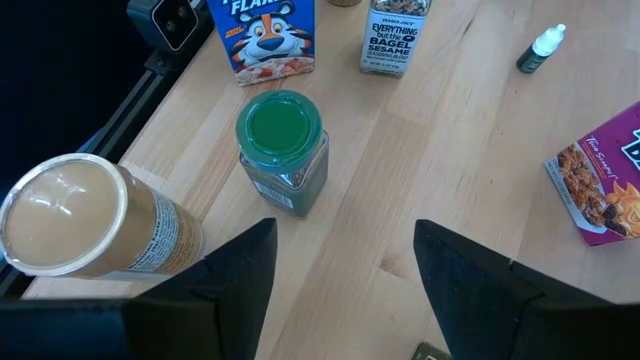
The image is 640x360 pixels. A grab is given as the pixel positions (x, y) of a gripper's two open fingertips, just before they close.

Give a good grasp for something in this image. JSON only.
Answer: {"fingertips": [[516, 43], [555, 68]]}

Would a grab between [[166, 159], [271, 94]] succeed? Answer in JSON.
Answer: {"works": false, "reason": "slips"}

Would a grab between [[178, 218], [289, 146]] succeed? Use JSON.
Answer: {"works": false, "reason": "finger_hits_object"}

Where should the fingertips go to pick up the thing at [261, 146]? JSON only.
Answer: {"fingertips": [[222, 166], [339, 137]]}

